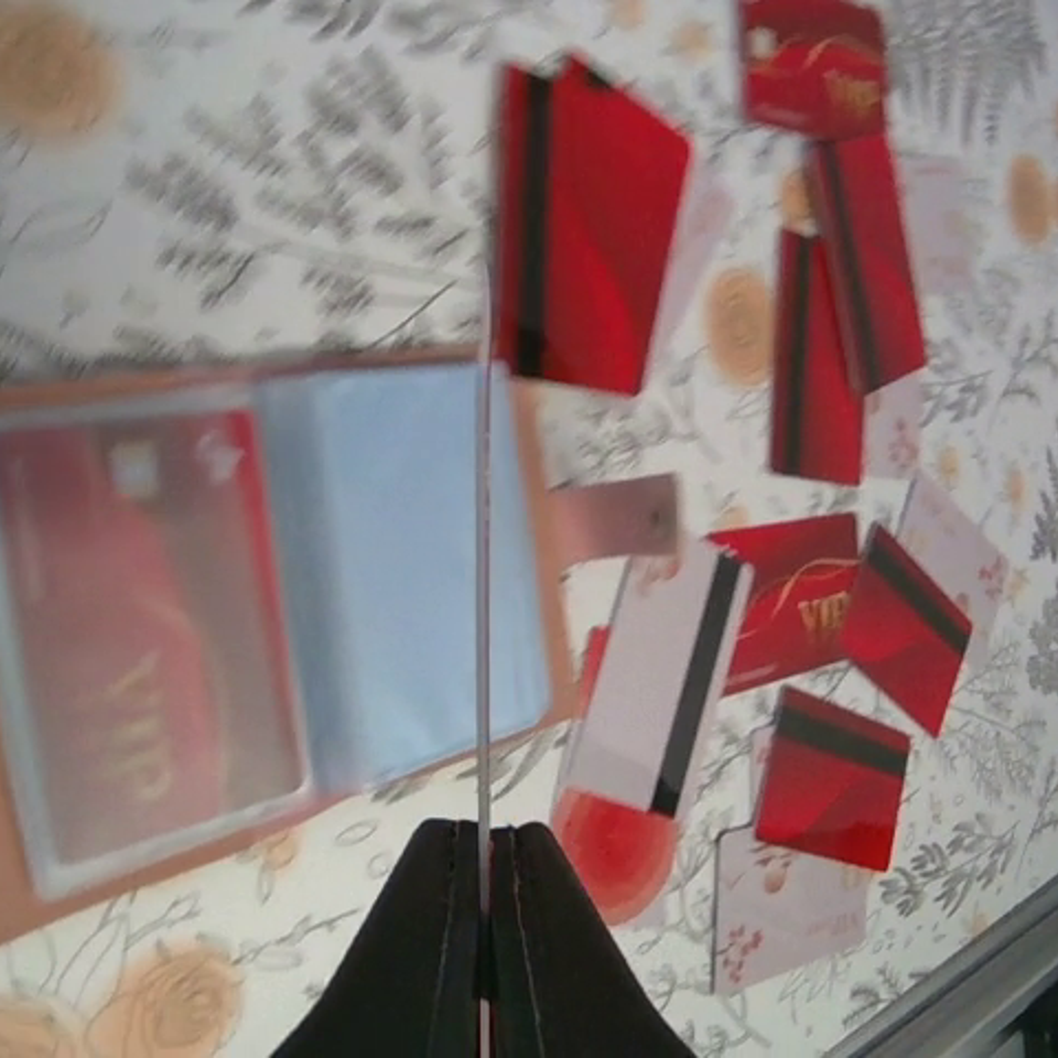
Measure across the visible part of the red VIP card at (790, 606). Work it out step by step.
Actual size ≈ 5.4 cm
Opposite edges: (782, 522), (797, 673)
Size in pixels = sqrt((797 - 782)^2 + (673 - 522)^2) = 152 px
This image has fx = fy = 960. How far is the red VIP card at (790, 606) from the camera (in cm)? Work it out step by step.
Depth = focal length * actual size / size in pixels = 960 * 5.4 / 152 = 34.1 cm
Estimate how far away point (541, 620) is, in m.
0.26
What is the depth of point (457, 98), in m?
0.25
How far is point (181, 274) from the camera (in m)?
0.21
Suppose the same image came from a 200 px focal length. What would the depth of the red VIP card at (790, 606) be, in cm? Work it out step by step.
Depth = focal length * actual size / size in pixels = 200 * 5.4 / 152 = 7.1 cm
